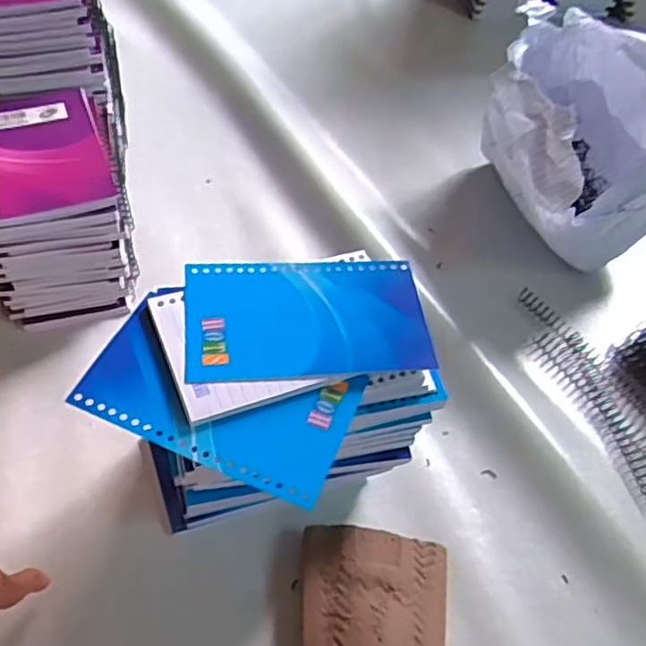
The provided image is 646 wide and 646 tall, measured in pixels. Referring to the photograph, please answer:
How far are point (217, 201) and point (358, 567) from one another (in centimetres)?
36.8

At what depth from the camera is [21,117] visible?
0.48 meters

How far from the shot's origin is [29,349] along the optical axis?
1.616 ft

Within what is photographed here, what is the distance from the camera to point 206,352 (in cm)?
33.4

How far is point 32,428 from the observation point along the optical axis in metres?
0.45

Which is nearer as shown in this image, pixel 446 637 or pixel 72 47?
pixel 446 637

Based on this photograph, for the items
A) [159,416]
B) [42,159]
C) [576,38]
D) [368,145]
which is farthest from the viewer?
[368,145]

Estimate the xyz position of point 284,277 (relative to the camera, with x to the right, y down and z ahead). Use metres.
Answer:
(-0.022, -0.025, 0.371)

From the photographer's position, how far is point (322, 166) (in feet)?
2.08

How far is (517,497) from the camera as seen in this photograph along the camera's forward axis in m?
0.45

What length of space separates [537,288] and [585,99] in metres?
0.23

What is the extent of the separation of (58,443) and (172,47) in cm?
51.0

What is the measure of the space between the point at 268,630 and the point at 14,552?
165 millimetres

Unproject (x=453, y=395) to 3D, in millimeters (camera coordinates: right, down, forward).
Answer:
(100, 56, 503)

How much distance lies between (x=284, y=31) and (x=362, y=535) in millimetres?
632

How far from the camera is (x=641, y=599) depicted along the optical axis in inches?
16.33

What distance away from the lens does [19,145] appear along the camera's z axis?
0.47 m

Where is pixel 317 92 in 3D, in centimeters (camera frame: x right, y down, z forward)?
(-0.7, -25.1, 73.3)

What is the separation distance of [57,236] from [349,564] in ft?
0.94

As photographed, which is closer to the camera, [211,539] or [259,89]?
[211,539]

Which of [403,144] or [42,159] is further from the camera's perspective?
[403,144]

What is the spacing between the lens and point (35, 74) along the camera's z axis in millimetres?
508

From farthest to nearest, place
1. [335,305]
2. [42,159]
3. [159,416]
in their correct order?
1. [42,159]
2. [335,305]
3. [159,416]
